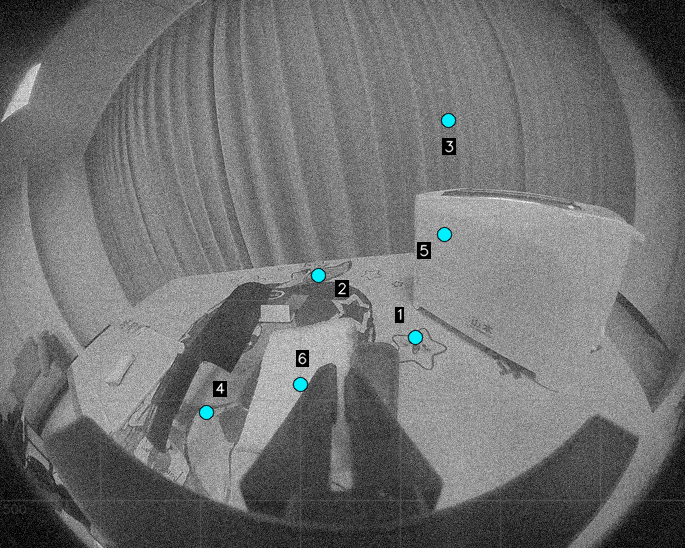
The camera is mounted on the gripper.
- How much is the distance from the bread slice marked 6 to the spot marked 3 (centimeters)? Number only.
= 109.7
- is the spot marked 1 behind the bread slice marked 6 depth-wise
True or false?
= true
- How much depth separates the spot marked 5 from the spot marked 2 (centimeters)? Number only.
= 24.8
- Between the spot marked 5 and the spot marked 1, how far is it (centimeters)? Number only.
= 12.7
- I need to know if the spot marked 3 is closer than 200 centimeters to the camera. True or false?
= true
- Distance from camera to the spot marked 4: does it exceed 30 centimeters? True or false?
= false
